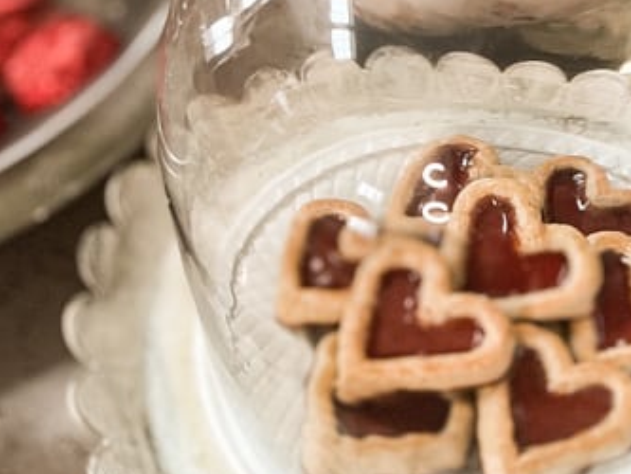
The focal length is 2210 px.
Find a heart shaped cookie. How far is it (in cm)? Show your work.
Pixel: (415, 327)
Edge pixels: (345, 309), (512, 351)
Size in the image = sqrt((512 - 345)**2 + (351 - 309)**2) = 172 px
Real size ~ 4.3 cm
Distance from the camera = focal length * real size / size in the image = 2210 * 4.3 / 172 = 55.2 cm
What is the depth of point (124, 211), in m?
0.636
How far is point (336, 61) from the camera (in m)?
0.570
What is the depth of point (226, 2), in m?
0.573
